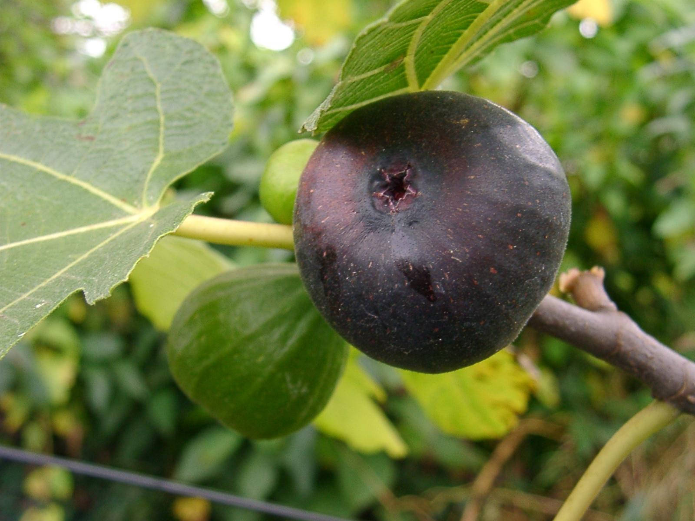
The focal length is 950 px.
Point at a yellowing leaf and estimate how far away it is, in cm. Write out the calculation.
Location: (474, 397)
Edge pixels: (417, 399), (530, 392)
Apparent span = sqrt((530 - 417)^2 + (399 - 392)^2) = 113 px
Real span ≈ 2.9 cm
Distance from the camera = focal length * real span / apparent span = 950 * 2.9 / 113 = 24.4 cm
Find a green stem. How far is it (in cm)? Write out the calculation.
Location: (236, 232)
Edge pixels: (179, 226), (292, 239)
Apparent span = sqrt((292 - 179)^2 + (239 - 226)^2) = 114 px
Real span ≈ 2.0 cm
Distance from the camera = focal length * real span / apparent span = 950 * 2.0 / 114 = 16.7 cm
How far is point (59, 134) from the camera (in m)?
0.201
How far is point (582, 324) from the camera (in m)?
0.173
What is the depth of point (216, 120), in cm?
19.7
